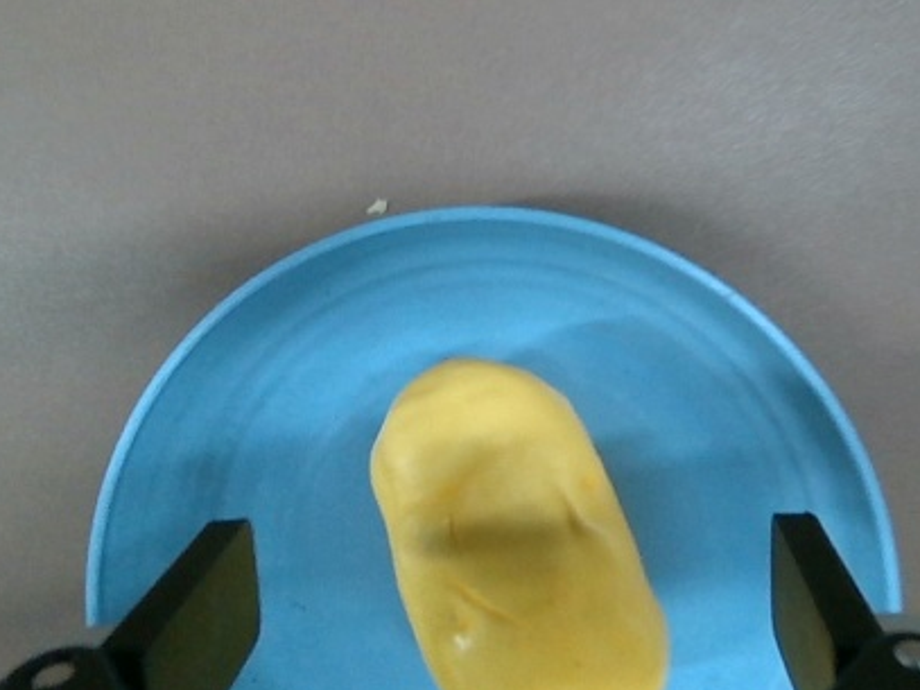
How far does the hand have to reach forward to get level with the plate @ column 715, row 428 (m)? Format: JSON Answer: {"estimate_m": 0.059}
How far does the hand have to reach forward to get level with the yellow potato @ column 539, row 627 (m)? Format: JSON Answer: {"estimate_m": 0.017}
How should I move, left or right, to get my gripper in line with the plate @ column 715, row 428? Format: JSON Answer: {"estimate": "right"}
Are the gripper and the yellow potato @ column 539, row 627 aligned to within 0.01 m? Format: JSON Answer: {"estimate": false}
